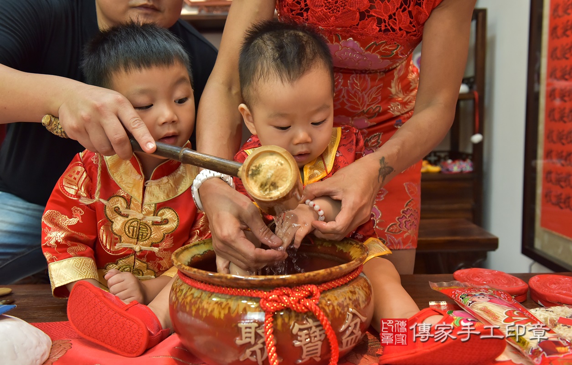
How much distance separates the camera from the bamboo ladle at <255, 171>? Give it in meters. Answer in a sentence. The scene depth at the bamboo ladle at <255, 171> is 0.706 m.
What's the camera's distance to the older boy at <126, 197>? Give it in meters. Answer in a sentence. From the look of it, the older boy at <126, 197> is 1.008 m from the camera.
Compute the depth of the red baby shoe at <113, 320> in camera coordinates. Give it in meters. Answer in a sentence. The camera sees the red baby shoe at <113, 320> at a depth of 0.745 m.
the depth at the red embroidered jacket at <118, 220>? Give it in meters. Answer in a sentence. The red embroidered jacket at <118, 220> has a depth from the camera of 1.004 m.
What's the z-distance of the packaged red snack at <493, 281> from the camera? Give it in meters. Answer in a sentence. The scene depth at the packaged red snack at <493, 281> is 0.892 m.
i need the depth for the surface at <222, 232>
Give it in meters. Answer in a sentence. Looking through the camera, the surface at <222, 232> is about 0.762 m away.
